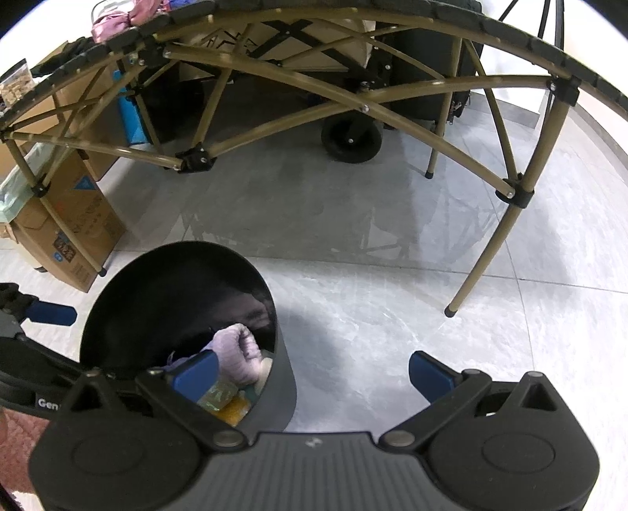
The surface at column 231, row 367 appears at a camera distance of 40.7 cm.
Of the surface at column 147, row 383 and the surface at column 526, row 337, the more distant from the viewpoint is the surface at column 526, row 337.
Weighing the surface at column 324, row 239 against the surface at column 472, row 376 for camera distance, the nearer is the surface at column 472, row 376.
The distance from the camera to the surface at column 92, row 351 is 24.5 cm.
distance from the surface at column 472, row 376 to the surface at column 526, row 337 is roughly 58.9 cm
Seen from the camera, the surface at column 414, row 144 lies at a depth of 85.2 cm.
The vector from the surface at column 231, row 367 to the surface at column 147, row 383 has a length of 35.5 cm.
